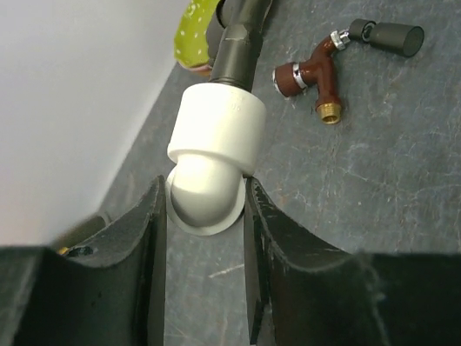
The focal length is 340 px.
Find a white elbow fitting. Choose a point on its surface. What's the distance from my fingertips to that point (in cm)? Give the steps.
Where the fingertips would meet: at (209, 186), depth ≈ 14.9 cm
White elbow fitting: at (217, 136), depth ≈ 12.9 cm
Forward = object depth - fingertip depth = 12.9 - 14.9 = -2.0 cm
Right of the fingertips ≈ 0.3 cm
Down from the fingertips ≈ -2.1 cm
Distance = sqrt(forward^2 + right^2 + down^2) = sqrt((-2.0)^2 + 0.3^2 + (-2.1)^2) = 2.9 cm
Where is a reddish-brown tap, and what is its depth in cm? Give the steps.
Location: (292, 77)
Opposite edges: (274, 71), (335, 77)
Span in the image = sqrt((335 - 274)^2 + (77 - 71)^2) = 61 px
True span ≈ 7.0 cm
Depth = focal length * true span / span in the image = 340 * 7.0 / 61 = 39.0 cm
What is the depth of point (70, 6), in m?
0.59
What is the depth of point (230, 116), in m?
0.13
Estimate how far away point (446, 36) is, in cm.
30.4
